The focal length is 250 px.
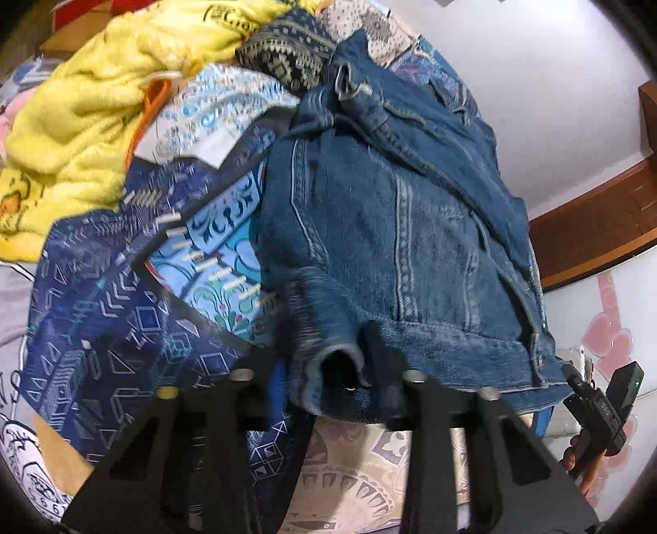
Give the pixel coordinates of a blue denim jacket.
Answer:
(394, 230)

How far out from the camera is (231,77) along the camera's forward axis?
0.655 ft

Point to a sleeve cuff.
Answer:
(337,362)

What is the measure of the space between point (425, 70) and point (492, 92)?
111.4cm

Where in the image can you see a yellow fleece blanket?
(82, 115)

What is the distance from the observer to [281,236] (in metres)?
0.15

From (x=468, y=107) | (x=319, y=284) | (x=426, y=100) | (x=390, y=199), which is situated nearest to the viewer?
(x=319, y=284)

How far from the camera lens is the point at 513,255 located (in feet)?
1.01

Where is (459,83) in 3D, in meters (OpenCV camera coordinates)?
(0.390, -0.547, 0.537)

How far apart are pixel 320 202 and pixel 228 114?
0.13m

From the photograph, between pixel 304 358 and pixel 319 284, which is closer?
pixel 304 358

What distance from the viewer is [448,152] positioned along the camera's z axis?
28.2 centimetres

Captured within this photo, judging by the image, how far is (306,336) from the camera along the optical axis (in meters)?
0.09

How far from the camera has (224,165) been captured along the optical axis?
0.17 metres

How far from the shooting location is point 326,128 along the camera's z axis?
0.20 m

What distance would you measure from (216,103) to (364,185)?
6.38 inches

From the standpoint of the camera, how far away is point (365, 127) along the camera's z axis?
0.690 feet

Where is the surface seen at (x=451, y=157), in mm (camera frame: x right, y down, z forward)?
(159, -140, 281)

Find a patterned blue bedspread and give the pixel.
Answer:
(123, 321)

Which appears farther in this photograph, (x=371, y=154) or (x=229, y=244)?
(x=371, y=154)

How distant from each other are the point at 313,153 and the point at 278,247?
3.44 inches
